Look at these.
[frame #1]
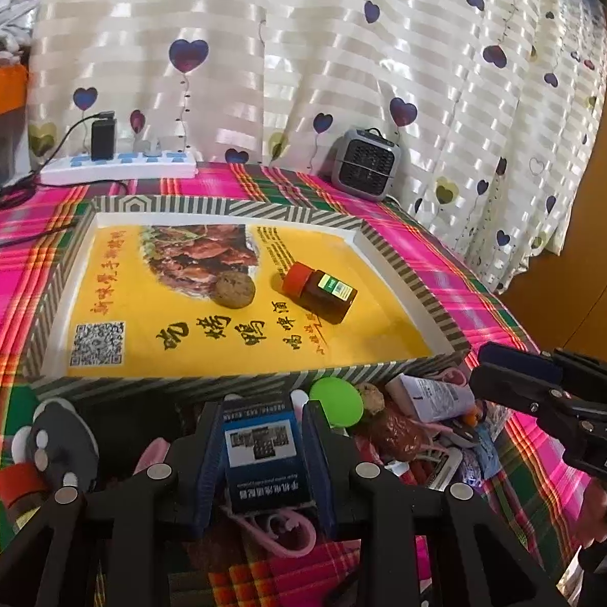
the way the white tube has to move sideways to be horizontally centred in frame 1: left.
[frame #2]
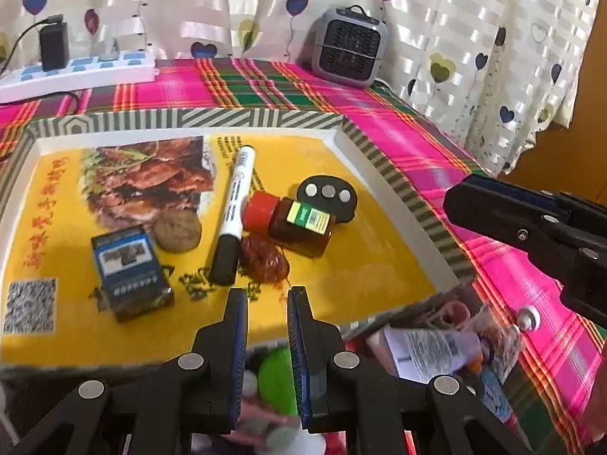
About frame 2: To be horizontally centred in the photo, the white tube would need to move left.
